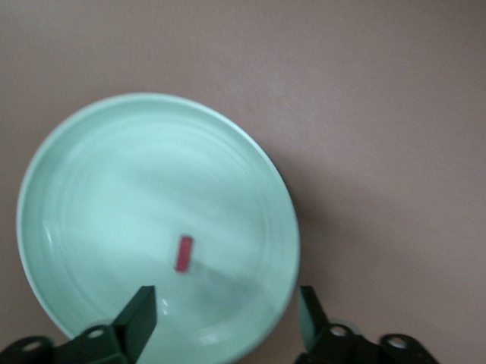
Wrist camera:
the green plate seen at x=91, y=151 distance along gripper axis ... 4.9cm
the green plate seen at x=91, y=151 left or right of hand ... left
